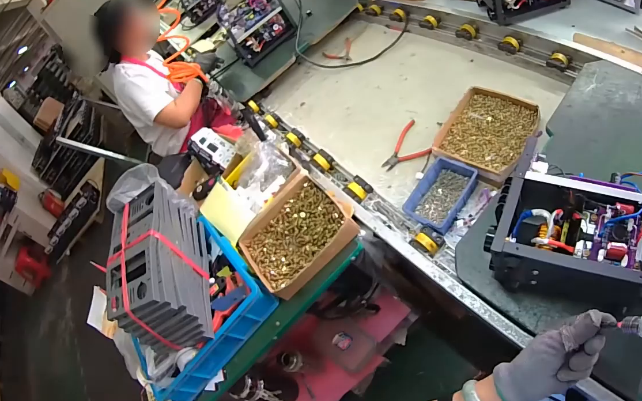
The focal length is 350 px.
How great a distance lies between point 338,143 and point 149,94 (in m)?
0.698

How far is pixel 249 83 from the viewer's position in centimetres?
120.1

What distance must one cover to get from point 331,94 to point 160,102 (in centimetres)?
60.2

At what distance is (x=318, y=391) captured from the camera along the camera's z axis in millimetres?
961

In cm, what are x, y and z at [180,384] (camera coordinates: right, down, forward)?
(-30.4, 38.5, 62.5)

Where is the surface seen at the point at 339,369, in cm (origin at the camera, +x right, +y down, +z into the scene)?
(3.7, 48.2, 92.4)

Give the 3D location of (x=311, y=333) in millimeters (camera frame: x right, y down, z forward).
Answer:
(-35, 370, 932)

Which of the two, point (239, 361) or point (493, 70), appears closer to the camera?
point (239, 361)

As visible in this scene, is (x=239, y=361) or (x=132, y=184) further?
(x=132, y=184)

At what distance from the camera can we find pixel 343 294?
36.53 inches

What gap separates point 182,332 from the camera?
0.594 meters

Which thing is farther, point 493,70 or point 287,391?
point 287,391

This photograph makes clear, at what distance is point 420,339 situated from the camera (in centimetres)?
126.4

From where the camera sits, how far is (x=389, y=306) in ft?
3.262

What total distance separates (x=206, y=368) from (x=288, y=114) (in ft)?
2.616

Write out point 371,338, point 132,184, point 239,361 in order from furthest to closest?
point 371,338
point 132,184
point 239,361

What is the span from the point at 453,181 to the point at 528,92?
1.020 feet

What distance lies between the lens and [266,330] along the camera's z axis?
0.673 meters

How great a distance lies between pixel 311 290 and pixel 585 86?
71.1cm

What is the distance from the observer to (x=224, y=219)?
81.2 centimetres

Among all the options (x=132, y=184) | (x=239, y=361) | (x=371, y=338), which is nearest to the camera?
(x=239, y=361)

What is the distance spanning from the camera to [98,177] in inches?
136.16

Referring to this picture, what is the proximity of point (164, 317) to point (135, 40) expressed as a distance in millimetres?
1079
